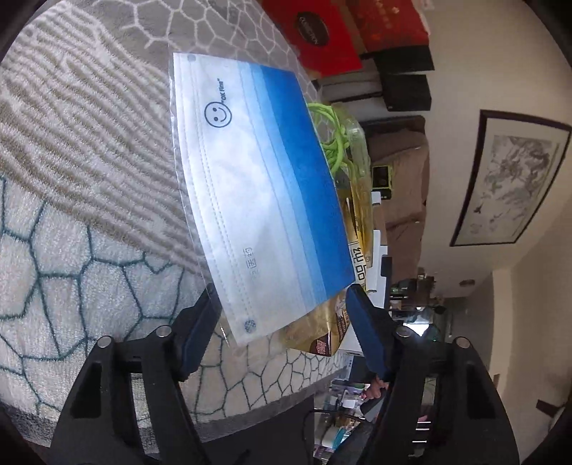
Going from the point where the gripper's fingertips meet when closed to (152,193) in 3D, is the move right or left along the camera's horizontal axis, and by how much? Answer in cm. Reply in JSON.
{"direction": "left", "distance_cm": 5.9}

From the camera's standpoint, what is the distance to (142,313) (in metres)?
0.080

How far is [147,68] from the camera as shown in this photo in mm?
74

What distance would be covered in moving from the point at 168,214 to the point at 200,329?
54 mm

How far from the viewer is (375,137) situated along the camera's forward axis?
1.054 m

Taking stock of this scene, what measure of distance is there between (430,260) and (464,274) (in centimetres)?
91.4

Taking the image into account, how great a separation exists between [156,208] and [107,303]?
4.8 centimetres

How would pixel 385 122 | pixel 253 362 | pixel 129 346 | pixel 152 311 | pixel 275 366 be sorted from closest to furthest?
pixel 129 346
pixel 152 311
pixel 253 362
pixel 275 366
pixel 385 122

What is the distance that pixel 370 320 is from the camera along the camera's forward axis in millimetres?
81

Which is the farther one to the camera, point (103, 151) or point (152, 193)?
point (152, 193)

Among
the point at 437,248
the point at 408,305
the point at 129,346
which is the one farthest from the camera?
the point at 408,305

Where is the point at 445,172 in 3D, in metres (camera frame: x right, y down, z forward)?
(1.130, -0.415, 1.208)

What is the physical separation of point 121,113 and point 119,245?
0.059 meters

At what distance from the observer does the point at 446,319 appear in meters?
3.238

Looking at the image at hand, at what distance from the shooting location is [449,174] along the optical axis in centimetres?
120.3

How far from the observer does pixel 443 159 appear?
44.27 inches

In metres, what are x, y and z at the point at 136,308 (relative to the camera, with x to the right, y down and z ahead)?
(-0.065, 0.034, 0.077)

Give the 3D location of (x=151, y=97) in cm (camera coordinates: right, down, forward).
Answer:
(-6.5, -6.6, 7.9)

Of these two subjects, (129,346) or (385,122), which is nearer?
(129,346)

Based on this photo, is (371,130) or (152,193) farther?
(371,130)

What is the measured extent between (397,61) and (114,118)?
0.849 metres

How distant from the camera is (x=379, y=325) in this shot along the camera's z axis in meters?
0.077

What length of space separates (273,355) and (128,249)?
14.0cm

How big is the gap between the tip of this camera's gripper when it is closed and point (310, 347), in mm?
86

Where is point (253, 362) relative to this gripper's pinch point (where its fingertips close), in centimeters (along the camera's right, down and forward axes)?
(-2.2, 6.1, 1.1)

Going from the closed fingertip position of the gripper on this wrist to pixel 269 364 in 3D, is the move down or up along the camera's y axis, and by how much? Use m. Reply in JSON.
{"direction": "down", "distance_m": 0.073}

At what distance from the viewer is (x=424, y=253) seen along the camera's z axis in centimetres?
225.7
